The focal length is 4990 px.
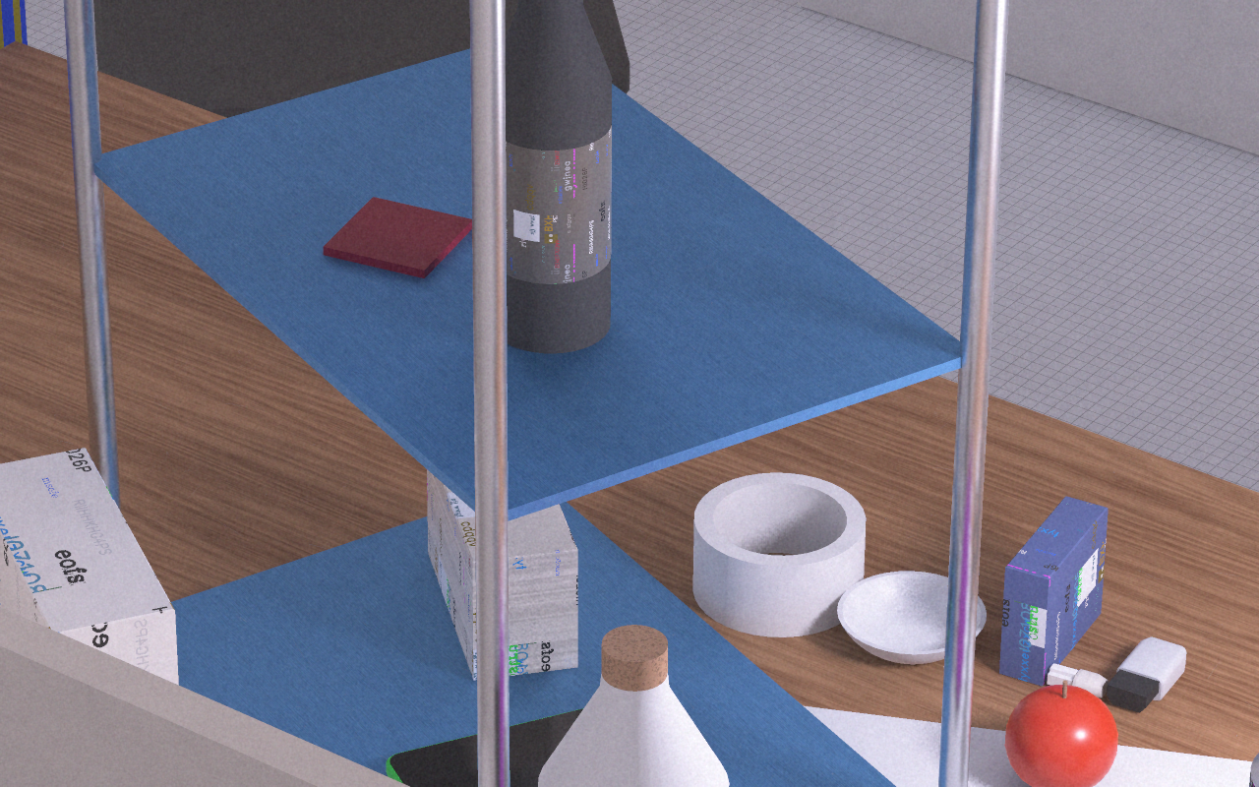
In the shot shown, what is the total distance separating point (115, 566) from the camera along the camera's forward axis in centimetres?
251.5

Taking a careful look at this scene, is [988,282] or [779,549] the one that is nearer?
[988,282]

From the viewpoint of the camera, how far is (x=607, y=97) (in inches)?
95.63

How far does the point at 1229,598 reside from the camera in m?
2.846

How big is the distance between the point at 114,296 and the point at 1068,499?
26.27 inches

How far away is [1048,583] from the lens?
2.733 meters

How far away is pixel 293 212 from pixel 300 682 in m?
0.297

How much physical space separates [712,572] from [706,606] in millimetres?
26

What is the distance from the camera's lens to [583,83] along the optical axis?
2.414 metres

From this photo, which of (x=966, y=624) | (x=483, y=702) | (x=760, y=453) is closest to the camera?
(x=483, y=702)

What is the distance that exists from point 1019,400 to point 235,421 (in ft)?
5.511

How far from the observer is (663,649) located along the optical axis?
224.8cm

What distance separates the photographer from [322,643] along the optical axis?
2789mm

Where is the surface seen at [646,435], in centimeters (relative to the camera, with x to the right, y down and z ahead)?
(0.8, 2.0, 241.8)

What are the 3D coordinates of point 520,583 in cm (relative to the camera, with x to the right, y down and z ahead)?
(-6.0, 10.4, 273.2)

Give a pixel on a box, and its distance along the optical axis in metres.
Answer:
[1052, 590], 2.743 metres

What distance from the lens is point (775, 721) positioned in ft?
8.950

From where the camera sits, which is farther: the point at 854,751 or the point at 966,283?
the point at 854,751
